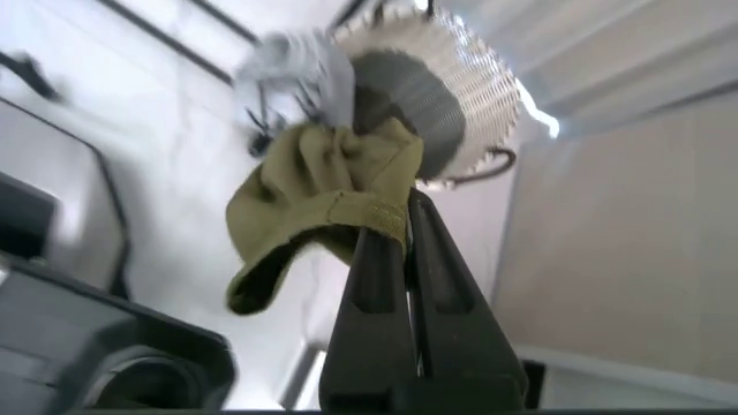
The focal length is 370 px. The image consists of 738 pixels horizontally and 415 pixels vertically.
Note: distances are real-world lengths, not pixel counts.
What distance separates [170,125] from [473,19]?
108.1cm

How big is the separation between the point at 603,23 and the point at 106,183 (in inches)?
54.17

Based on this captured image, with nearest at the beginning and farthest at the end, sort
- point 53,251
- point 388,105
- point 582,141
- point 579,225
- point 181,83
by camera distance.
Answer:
1. point 53,251
2. point 181,83
3. point 388,105
4. point 579,225
5. point 582,141

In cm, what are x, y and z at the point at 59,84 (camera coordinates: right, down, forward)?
(-63.4, -25.5, 76.2)

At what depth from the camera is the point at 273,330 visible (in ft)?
2.959

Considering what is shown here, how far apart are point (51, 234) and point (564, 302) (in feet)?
3.875

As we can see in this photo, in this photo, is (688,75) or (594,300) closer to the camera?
(594,300)

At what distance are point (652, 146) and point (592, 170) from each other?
0.561ft

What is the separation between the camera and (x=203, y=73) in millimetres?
909

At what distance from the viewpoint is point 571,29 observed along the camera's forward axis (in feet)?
3.922

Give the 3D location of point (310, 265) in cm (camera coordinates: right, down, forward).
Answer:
(-14.2, 15.0, 96.5)

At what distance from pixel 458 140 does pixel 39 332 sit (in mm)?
814

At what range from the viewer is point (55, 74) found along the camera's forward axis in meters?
0.762

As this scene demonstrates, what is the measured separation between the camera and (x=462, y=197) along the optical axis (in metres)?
1.264

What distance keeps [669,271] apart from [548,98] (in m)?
0.823

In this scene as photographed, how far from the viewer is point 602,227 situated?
109.5cm

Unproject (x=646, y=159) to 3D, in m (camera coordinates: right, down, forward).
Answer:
(0.837, -0.144, 1.096)

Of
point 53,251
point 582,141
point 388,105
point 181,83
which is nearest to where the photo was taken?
point 53,251

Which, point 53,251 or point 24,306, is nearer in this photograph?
point 24,306

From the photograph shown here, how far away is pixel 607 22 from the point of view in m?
1.129

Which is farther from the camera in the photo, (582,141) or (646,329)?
(582,141)

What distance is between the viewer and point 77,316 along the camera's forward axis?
0.337m

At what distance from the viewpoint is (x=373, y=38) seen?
2.351ft
